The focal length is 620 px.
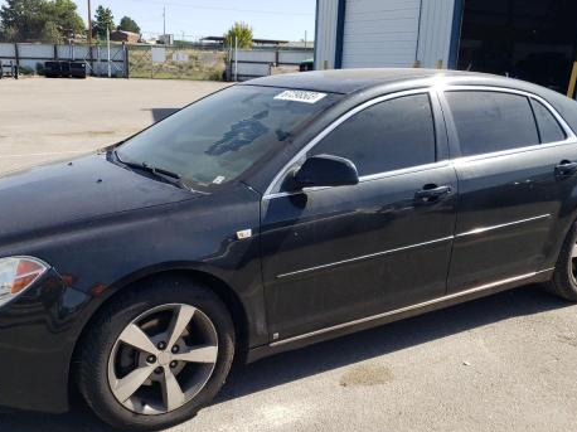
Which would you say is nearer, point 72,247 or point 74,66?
point 72,247

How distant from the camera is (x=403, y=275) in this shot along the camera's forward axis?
3.47 meters

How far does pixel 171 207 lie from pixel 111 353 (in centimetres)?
70

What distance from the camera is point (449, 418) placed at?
9.97 ft

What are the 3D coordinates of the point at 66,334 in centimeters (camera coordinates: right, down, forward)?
(-92, 49, 255)

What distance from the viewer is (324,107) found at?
337cm

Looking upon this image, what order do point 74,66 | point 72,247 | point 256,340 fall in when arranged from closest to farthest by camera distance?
1. point 72,247
2. point 256,340
3. point 74,66

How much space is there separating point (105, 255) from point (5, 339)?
1.68 feet

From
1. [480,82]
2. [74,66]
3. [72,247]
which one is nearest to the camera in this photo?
[72,247]

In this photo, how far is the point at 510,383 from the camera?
339 centimetres

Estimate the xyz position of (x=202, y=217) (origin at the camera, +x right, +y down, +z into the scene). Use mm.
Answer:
(-398, 6, 2854)

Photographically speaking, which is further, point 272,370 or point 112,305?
point 272,370

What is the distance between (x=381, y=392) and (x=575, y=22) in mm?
25664

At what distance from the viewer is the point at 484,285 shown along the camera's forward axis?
12.8 feet

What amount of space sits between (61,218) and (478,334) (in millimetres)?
2657

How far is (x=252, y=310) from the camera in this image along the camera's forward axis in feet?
9.85

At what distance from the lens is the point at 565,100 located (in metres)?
4.45

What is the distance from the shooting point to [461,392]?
10.8 feet

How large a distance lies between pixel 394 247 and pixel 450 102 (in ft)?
3.32

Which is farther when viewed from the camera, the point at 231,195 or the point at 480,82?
the point at 480,82

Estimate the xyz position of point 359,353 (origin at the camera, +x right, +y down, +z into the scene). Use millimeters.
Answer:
(421, 814, 3684)

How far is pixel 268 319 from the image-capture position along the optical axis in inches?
121

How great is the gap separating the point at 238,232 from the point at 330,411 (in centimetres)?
101
